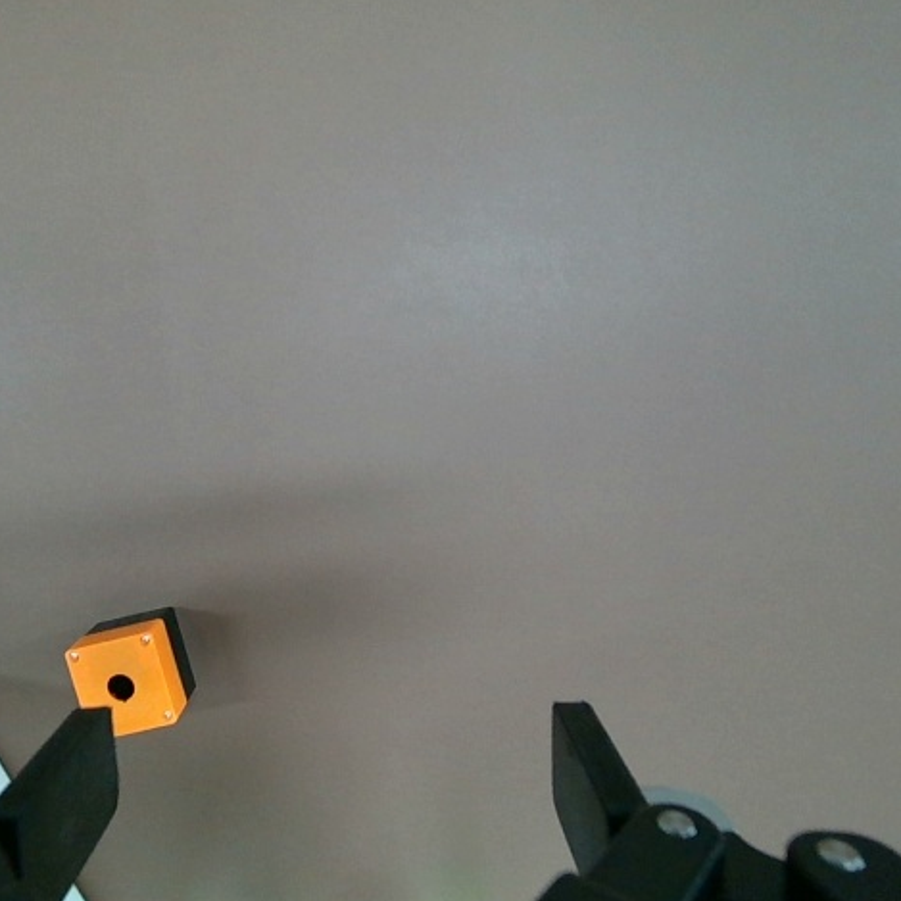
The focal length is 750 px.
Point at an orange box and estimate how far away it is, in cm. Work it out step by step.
Position in the image: (129, 667)
Edges: (76, 691), (187, 660)
Apparent span = sqrt((187 - 76)**2 + (691 - 660)**2) = 115 px
Actual span ~ 8.8 cm
Depth = focal length * actual span / apparent span = 750 * 8.8 / 115 = 57.4 cm
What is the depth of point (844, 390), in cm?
60.9
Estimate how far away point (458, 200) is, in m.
0.596
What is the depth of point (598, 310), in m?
0.605
